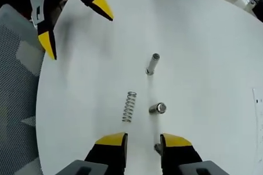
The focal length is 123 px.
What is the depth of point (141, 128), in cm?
20.2
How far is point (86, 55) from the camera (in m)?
0.23
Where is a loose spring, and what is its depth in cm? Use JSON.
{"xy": [129, 106], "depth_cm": 21.3}
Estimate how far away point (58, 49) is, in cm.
23.3
